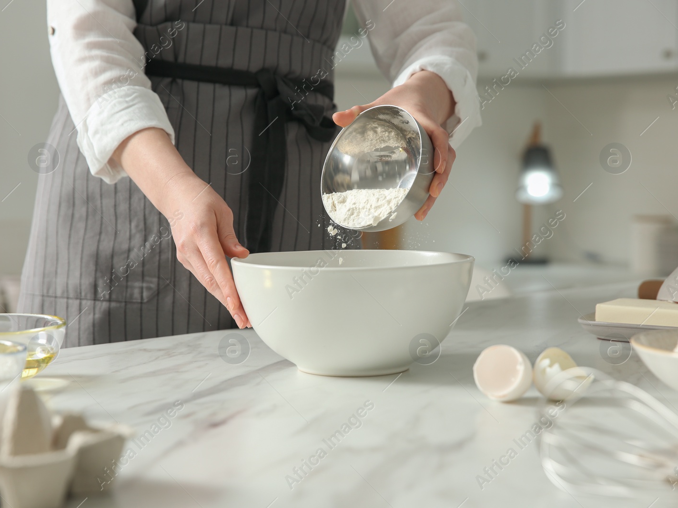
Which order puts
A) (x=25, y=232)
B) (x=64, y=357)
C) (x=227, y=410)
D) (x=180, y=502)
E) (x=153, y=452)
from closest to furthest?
(x=180, y=502) < (x=153, y=452) < (x=227, y=410) < (x=64, y=357) < (x=25, y=232)

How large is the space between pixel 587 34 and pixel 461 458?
2.86 meters

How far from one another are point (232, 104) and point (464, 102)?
327mm

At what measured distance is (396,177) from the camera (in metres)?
0.74

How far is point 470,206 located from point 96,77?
7.73 ft

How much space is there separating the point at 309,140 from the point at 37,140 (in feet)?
5.10

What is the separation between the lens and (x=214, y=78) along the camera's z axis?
0.93 metres

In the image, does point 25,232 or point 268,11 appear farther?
point 25,232

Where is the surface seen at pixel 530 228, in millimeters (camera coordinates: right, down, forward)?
(912, -123, 3146)

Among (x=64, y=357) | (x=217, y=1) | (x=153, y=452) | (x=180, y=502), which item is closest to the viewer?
(x=180, y=502)

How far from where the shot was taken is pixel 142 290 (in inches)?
36.6

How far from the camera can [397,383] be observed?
0.55 metres

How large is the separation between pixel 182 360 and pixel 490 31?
2564 mm

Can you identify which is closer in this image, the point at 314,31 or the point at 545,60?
the point at 314,31

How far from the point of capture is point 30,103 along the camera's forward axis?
222 cm

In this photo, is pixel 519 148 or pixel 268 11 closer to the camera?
pixel 268 11

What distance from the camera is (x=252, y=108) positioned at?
37.5 inches

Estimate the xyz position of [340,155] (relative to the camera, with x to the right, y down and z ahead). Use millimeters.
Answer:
(2, -113, 758)

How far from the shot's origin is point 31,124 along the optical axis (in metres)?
2.21

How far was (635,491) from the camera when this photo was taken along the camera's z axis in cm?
34

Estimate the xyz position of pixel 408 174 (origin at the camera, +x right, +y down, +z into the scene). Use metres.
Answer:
(0.08, -0.09, 0.72)

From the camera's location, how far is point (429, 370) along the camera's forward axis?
59 cm

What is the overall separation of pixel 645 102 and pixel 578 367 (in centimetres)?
282
